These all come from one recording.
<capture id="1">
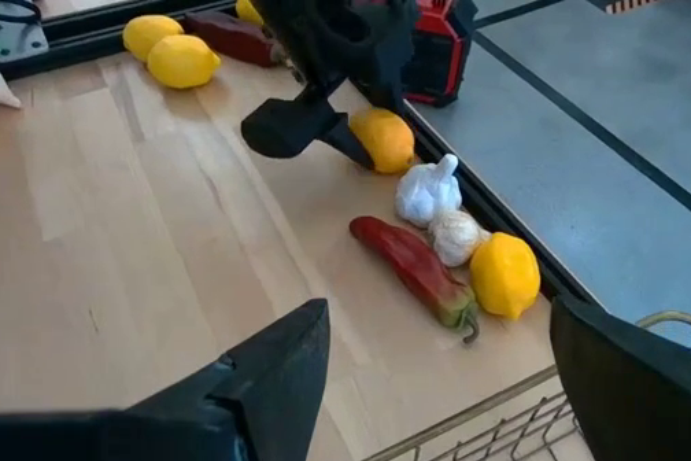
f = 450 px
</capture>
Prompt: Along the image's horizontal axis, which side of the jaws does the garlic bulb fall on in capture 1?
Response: right

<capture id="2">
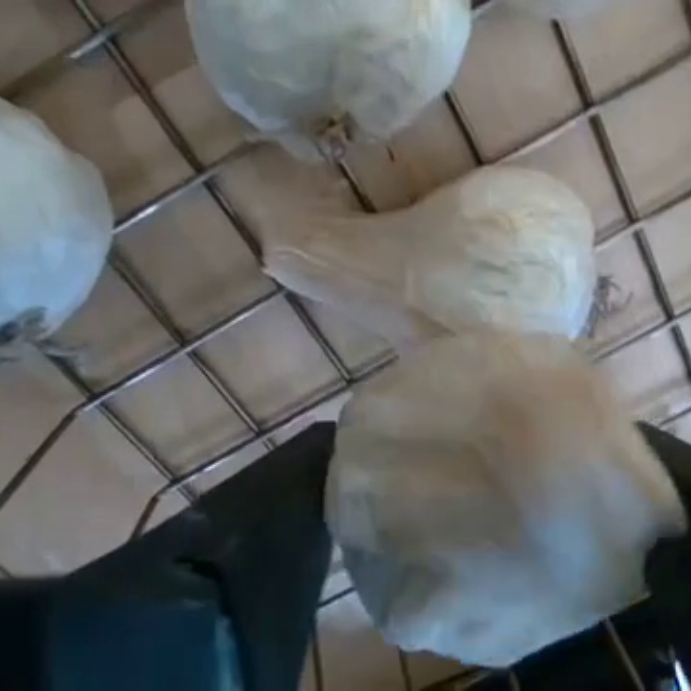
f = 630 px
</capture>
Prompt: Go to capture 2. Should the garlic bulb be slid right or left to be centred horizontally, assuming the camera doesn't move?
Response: left

